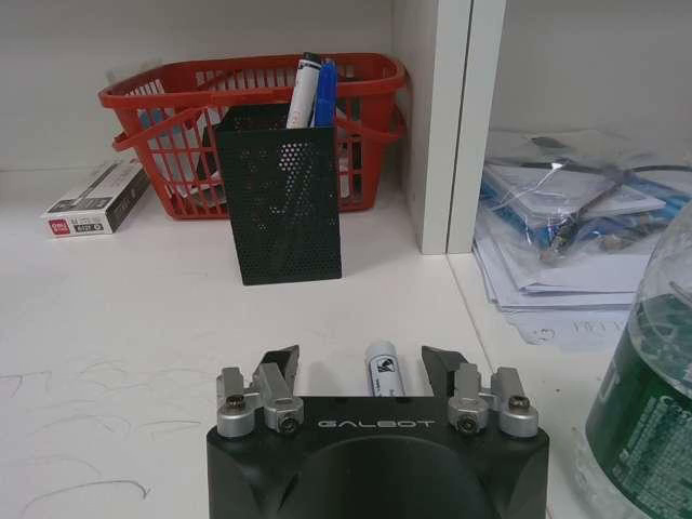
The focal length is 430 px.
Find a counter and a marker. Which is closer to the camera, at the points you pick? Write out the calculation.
Counter: pixel (141, 314), depth ≈ 28.5 cm
Marker: pixel (383, 373), depth ≈ 21.1 cm
Compare the depths: 21.1 < 28.5
Closer: marker
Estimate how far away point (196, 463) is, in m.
0.192
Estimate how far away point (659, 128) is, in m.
0.510
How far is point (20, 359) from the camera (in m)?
0.254
